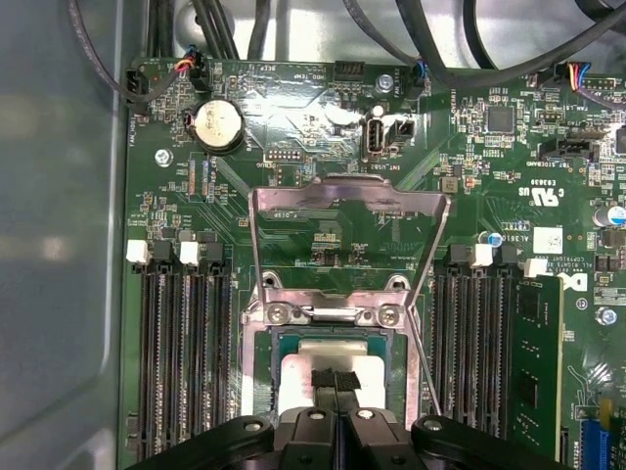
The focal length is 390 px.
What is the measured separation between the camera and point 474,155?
172 mm

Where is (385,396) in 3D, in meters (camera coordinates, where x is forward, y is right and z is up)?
(0.165, 0.031, -0.067)

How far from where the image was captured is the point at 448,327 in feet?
0.55

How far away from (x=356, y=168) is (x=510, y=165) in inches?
2.72

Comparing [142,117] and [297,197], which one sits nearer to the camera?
[297,197]

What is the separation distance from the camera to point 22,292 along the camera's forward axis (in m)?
0.11

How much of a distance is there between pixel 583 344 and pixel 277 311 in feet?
0.45

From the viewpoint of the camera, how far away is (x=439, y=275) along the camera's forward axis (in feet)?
0.55

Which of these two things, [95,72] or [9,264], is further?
[95,72]

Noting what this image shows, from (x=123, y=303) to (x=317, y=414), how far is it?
0.328 feet

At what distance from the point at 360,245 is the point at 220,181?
2.65 inches

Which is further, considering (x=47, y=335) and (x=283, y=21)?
(x=283, y=21)

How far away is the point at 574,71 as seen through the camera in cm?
15.4

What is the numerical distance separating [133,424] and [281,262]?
95mm

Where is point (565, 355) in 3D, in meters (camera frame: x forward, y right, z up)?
(0.172, 0.113, -0.052)

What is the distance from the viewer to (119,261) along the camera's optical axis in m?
0.17

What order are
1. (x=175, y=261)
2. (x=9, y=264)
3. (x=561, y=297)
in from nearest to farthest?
(x=9, y=264) → (x=561, y=297) → (x=175, y=261)

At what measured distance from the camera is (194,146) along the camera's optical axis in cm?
16.9

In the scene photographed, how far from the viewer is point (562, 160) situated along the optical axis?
0.17 meters

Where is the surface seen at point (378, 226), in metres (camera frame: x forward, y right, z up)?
(0.170, 0.029, 0.006)

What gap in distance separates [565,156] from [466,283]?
0.07 metres

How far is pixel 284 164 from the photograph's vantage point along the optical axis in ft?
0.56

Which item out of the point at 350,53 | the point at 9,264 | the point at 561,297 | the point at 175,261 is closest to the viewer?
the point at 9,264
